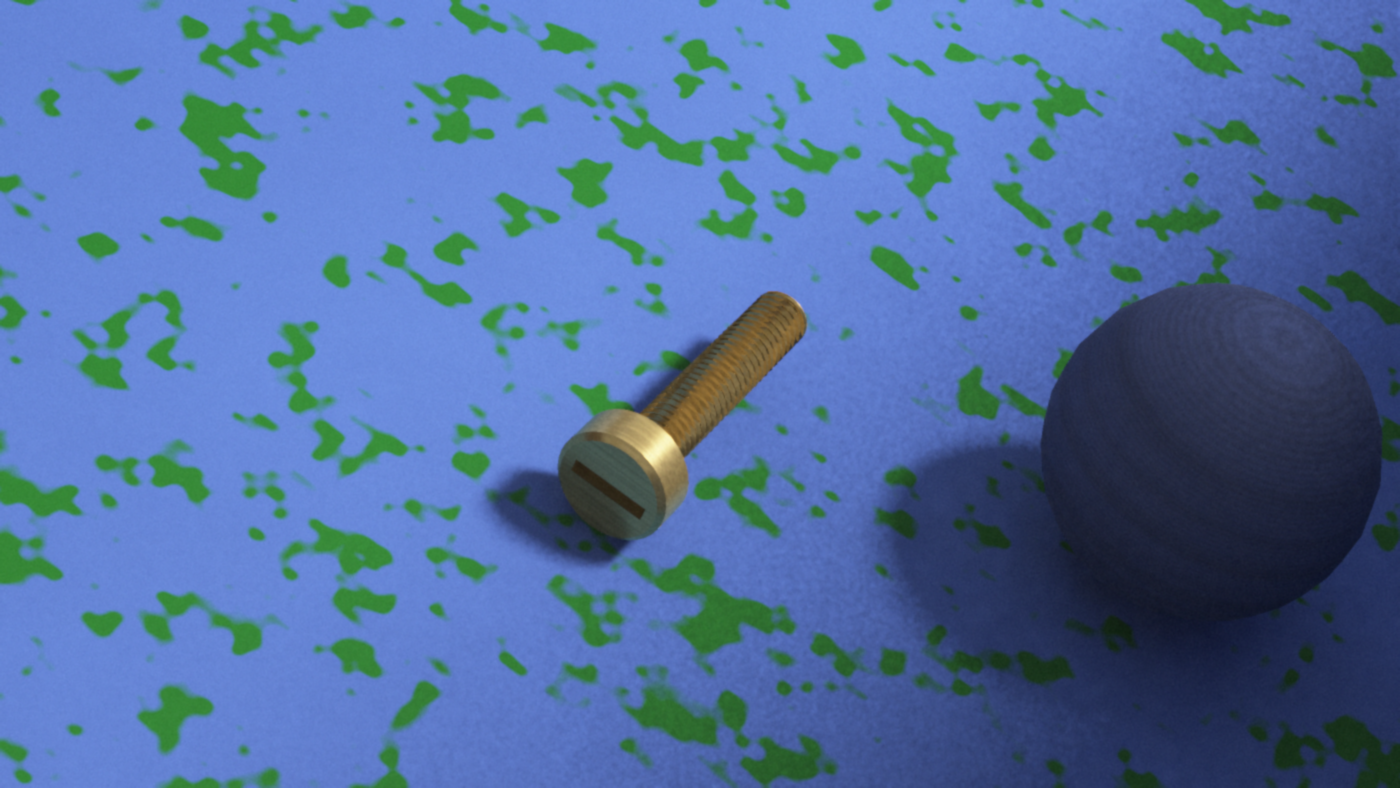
In this picture, how far from the camera is the bolt at <650, 448> (inches)? Reply in plain English. Answer: 15.3 inches, roughly.
In this picture, how far from the camera is the ball at <1211, 452> (inches)? Reply in plain English. Answer: 15.5 inches, roughly.
In this picture, how far from the camera is the point at <210, 47> (inches)? Reply in plain English. Answer: 17.0 inches, roughly.
In this picture, how far from the camera is the point at <1095, 180> (inches)? Reply in plain English. Answer: 19.0 inches, roughly.
In this picture, how far from the camera is the point at <1132, 490> (inches)? Reply in plain English. Answer: 15.7 inches, roughly.
